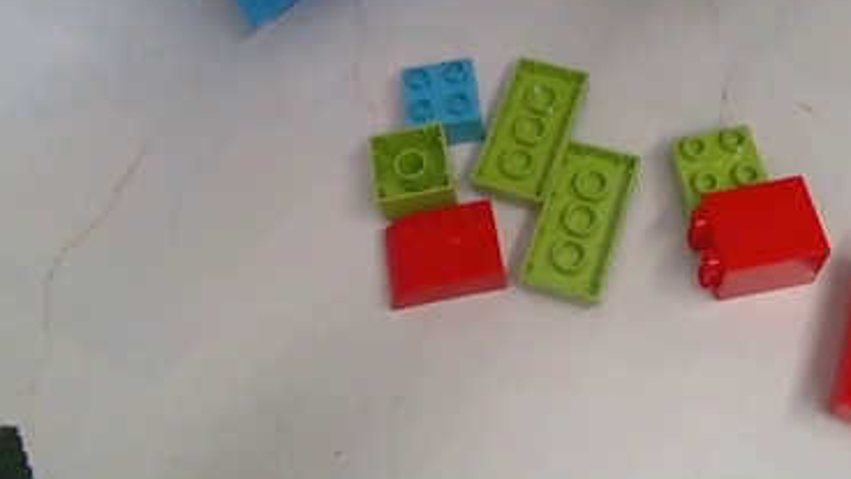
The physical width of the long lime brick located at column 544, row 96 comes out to 0.031m.
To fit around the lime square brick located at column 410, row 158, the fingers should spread 0.032m.
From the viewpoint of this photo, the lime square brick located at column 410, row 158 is 0.377m away.
